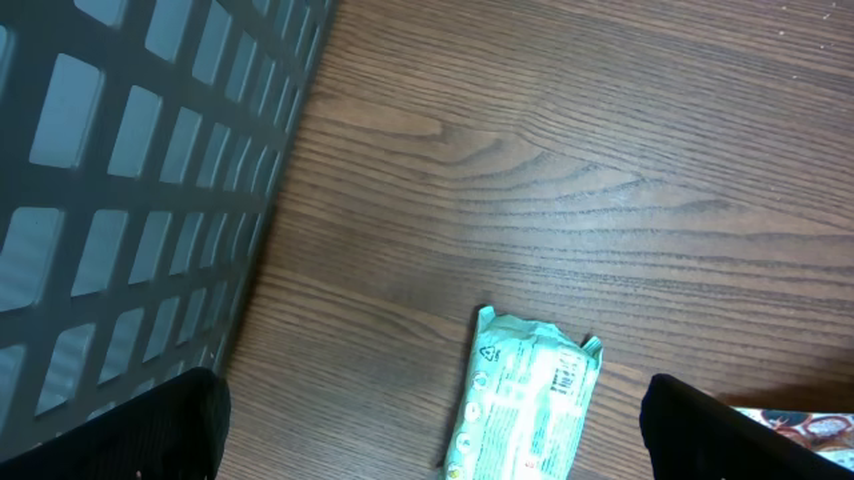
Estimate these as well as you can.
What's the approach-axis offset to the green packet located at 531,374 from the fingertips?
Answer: 12.6 centimeters
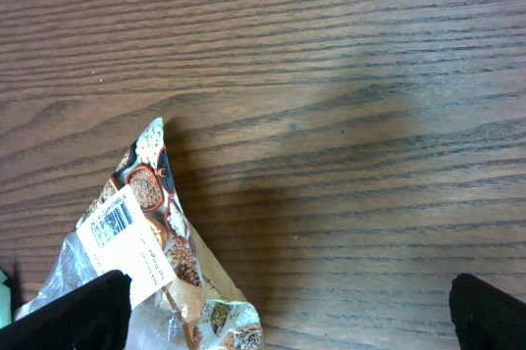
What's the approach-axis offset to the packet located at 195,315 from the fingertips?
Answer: 2.3 centimeters
